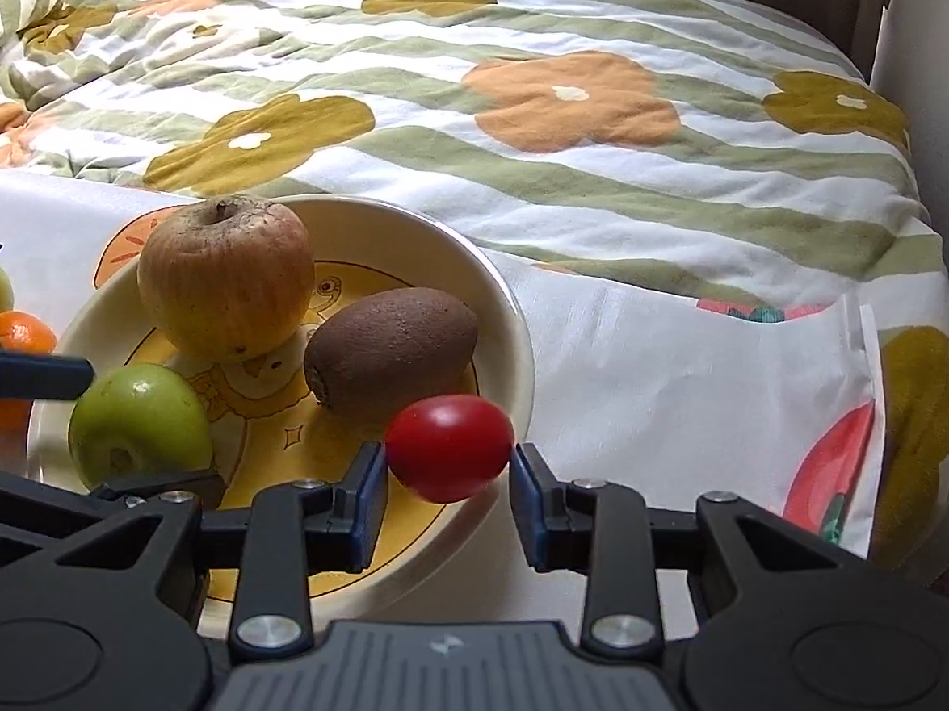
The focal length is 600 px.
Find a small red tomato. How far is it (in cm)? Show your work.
Position in the image: (449, 447)
Endpoints: (406, 486), (490, 402)
Size in the image = √((490 − 406)² + (486 − 402)²) = 119 px
Real size ≈ 2.8 cm
Distance = focal length × real size ÷ size in the image = 600 × 2.8 ÷ 119 = 14.1 cm
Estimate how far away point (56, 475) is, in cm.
18.8
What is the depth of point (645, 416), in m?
0.222
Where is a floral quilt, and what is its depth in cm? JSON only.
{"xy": [517, 84], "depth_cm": 74.5}
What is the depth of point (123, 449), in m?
0.175
